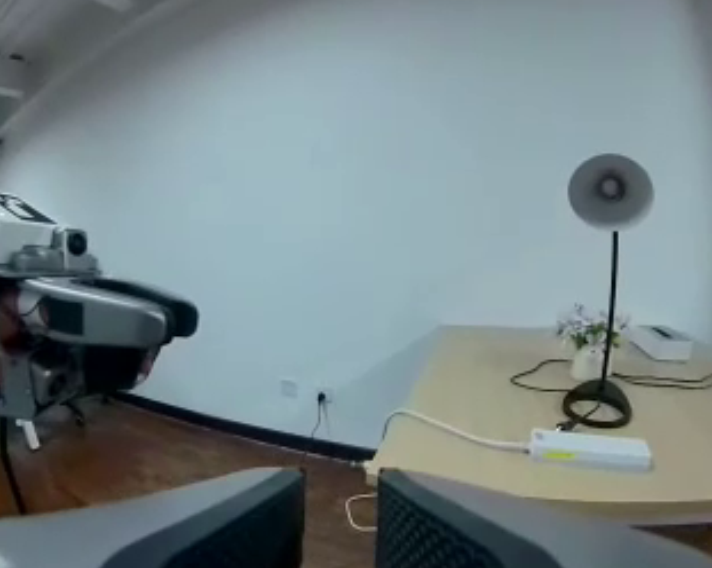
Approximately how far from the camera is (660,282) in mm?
1087

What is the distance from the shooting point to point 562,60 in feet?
3.635

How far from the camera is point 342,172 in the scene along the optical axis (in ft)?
4.814

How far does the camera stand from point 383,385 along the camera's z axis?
60.31 inches

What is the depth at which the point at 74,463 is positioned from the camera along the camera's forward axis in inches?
57.96

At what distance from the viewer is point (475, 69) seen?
1.226m

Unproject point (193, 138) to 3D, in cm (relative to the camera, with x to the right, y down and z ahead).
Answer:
(-88.3, -81.0, 171.9)

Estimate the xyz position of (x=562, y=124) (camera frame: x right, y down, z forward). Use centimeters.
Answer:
(77.7, -60.5, 114.9)

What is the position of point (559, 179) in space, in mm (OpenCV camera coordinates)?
(765, -396, 1182)

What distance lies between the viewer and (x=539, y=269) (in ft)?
4.101

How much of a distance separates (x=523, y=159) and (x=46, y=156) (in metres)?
3.590

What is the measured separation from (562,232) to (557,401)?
30.33 inches

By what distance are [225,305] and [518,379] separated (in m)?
1.483

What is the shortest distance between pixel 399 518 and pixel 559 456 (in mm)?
538

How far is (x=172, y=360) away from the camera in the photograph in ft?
6.567

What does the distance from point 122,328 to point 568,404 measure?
2.573 feet

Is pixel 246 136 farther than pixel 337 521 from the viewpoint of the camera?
Yes

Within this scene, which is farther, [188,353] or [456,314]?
[188,353]

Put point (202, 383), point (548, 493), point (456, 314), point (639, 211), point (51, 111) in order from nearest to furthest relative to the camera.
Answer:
point (548, 493) → point (639, 211) → point (456, 314) → point (202, 383) → point (51, 111)

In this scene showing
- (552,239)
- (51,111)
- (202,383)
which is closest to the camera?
(552,239)

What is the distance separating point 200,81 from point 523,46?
5.241 feet

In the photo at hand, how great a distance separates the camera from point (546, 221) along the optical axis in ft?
4.002
